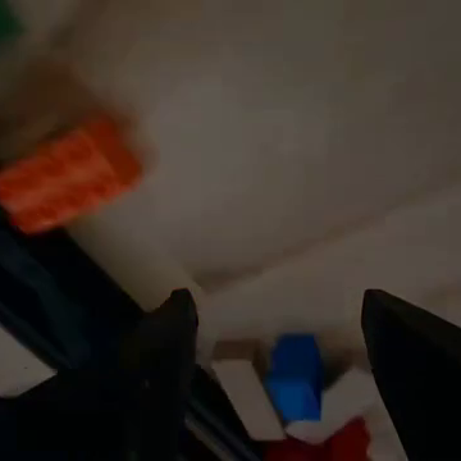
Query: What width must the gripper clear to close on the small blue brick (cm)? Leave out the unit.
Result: 2.8
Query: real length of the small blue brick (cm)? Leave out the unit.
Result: 4.5
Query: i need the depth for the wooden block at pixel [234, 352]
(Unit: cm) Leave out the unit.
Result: 23.8
